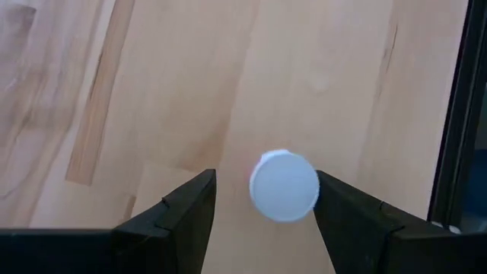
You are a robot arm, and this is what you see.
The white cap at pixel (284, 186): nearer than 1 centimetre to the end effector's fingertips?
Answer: no
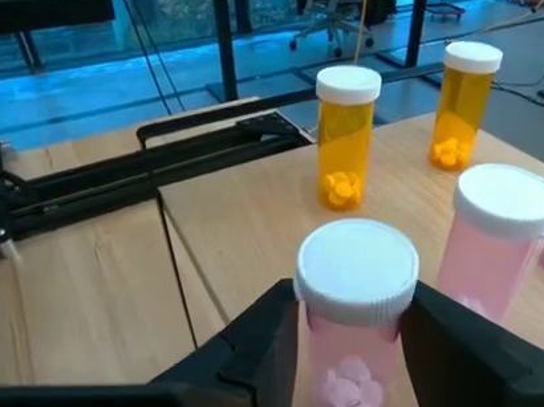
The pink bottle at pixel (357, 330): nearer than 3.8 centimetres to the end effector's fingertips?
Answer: yes
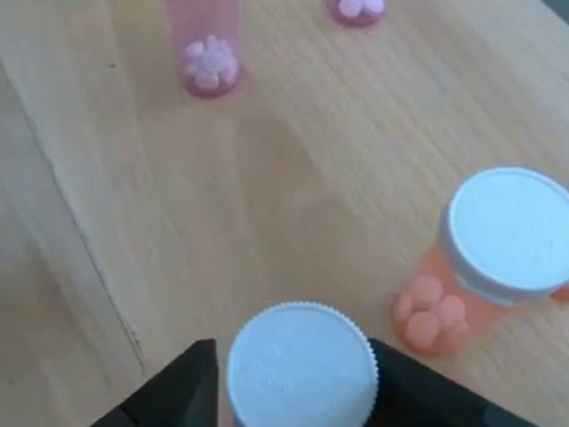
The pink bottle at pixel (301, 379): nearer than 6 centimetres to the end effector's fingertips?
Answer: yes
